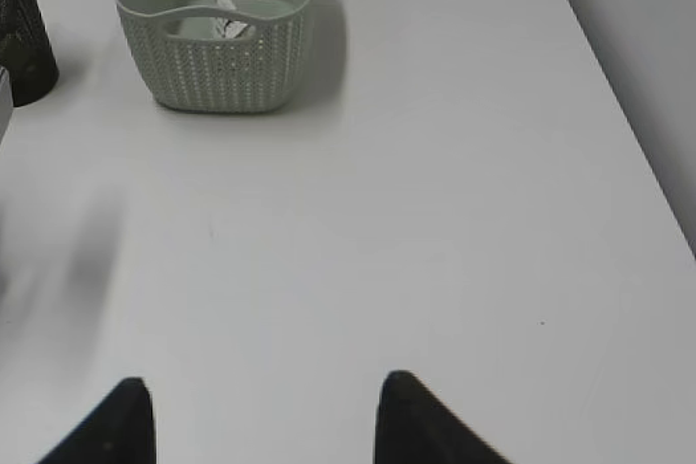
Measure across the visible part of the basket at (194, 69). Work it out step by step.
Real size: about 13.2 cm
Edges: (133, 54), (308, 54)
Size in the image = 308 - 133 = 175 px
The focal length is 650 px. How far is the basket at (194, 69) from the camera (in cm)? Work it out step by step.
Distance from the camera = focal length * real size / size in the image = 650 * 13.2 / 175 = 49.0 cm
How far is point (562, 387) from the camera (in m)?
0.368
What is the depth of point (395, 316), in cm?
40.1
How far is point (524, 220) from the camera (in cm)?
44.6
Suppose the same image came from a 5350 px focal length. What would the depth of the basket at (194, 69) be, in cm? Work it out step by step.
Distance from the camera = focal length * real size / size in the image = 5350 * 13.2 / 175 = 403.5 cm
